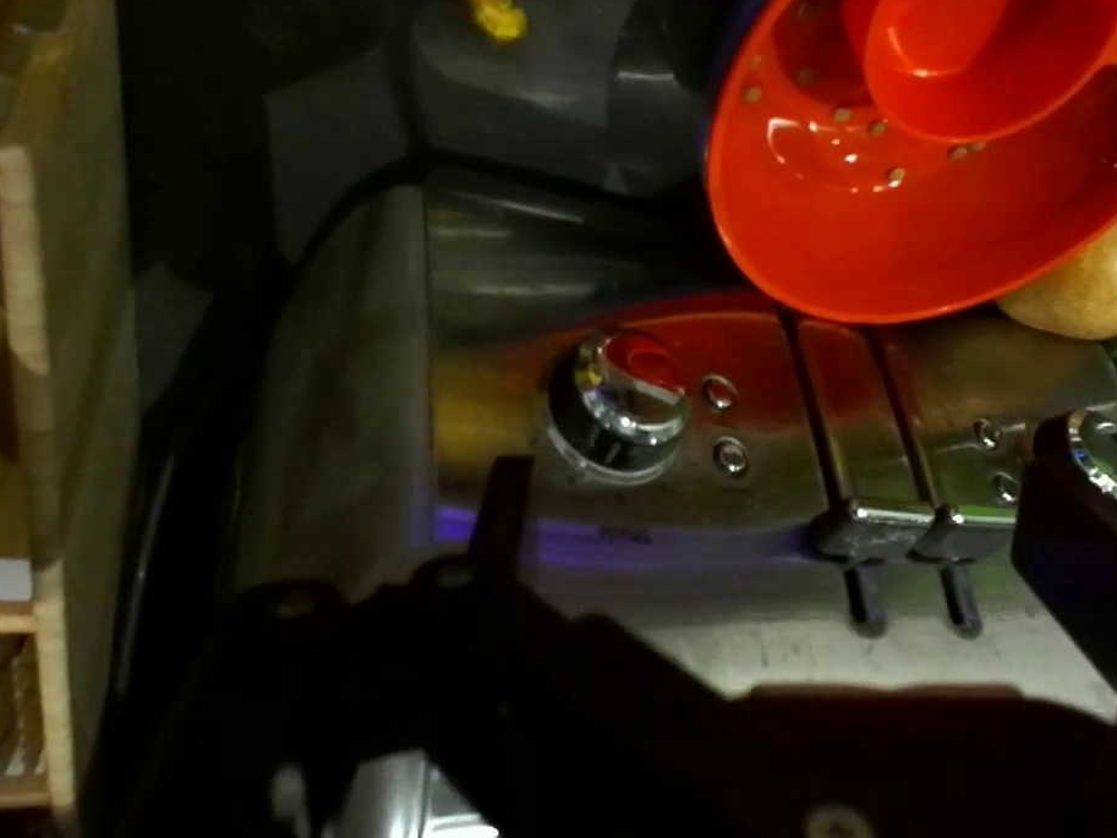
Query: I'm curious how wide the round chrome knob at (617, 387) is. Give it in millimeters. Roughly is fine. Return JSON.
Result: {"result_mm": 34}
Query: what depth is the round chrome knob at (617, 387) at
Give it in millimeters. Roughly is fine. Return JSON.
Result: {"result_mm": 209}
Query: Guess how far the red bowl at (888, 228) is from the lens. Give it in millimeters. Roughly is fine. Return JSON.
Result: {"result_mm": 284}
